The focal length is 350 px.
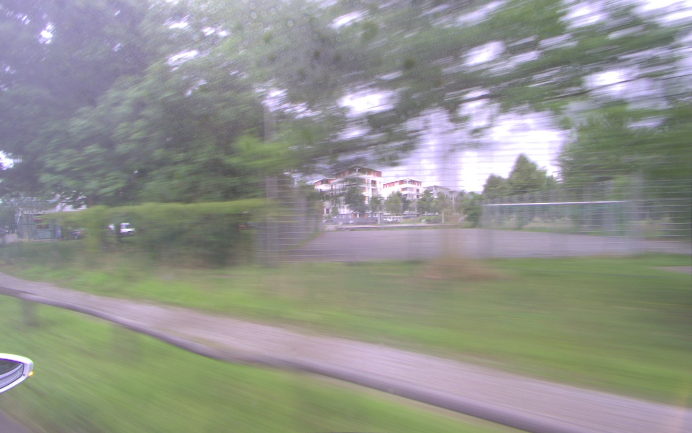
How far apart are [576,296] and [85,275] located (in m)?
11.0

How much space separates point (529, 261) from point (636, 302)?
19.6 ft

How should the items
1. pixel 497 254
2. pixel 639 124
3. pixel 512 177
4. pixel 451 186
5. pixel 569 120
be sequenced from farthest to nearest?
1. pixel 512 177
2. pixel 497 254
3. pixel 451 186
4. pixel 639 124
5. pixel 569 120

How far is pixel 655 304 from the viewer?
5.88 metres

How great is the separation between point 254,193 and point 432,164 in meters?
6.39

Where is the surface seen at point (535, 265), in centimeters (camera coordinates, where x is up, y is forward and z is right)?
(-129, 1126, 600)

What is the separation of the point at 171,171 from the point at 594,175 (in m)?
32.9

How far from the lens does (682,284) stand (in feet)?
24.0

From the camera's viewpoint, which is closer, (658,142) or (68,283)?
(658,142)

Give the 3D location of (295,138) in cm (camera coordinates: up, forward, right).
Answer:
(174, 759, -110)

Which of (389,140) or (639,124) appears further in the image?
(389,140)

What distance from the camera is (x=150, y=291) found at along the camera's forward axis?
7030mm

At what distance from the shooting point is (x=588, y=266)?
10.6 meters

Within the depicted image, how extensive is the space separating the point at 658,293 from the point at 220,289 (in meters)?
8.68

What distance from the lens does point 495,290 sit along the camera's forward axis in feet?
23.0

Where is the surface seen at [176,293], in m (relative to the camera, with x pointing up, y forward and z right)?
(-1.32, 6.91, -3.32)

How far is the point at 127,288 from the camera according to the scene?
7529 millimetres

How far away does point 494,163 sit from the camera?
12.5m

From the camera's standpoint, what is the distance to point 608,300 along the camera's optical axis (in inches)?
243

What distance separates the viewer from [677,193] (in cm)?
2067

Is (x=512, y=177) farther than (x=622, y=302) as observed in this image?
Yes

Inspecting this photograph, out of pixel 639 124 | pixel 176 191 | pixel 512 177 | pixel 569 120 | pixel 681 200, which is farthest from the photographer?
pixel 512 177

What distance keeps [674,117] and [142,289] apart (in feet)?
36.8
